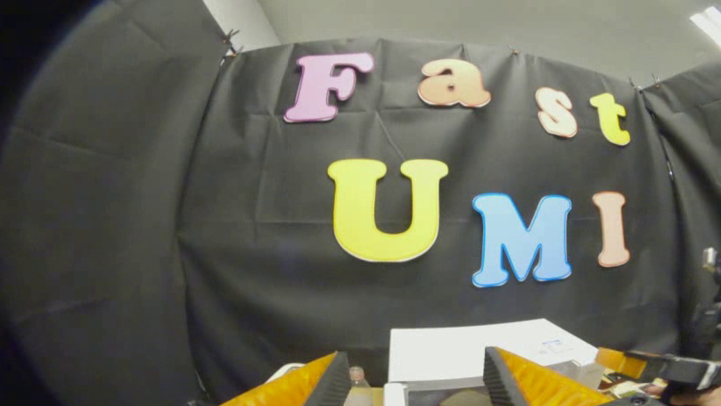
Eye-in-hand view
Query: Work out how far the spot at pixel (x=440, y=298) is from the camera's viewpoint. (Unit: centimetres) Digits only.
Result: 75.4
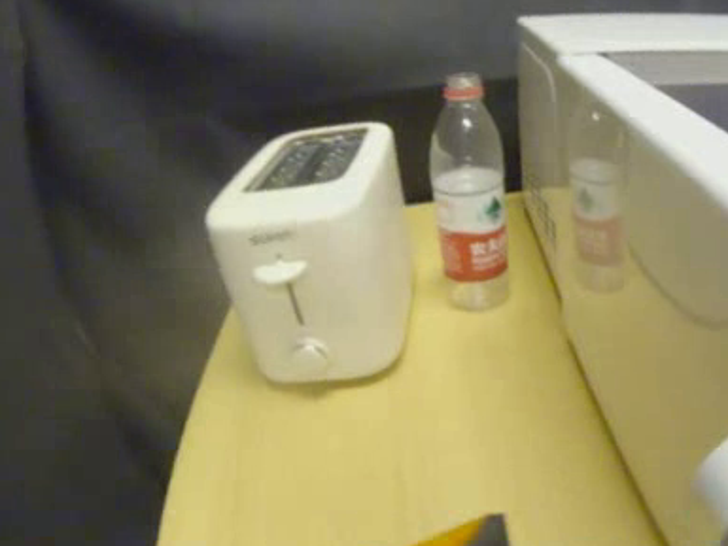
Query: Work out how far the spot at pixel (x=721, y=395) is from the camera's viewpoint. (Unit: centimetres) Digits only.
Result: 18.8
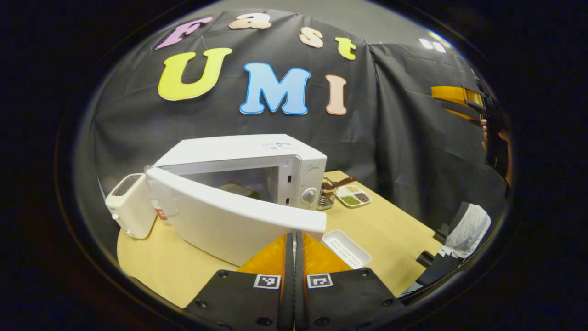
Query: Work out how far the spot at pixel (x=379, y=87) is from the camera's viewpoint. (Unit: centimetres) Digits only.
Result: 80.1
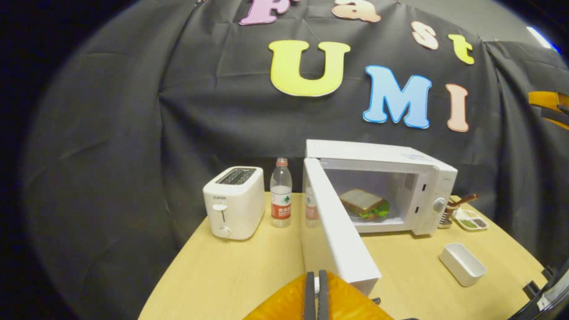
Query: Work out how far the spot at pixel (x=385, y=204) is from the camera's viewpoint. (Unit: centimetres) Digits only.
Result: 56.9
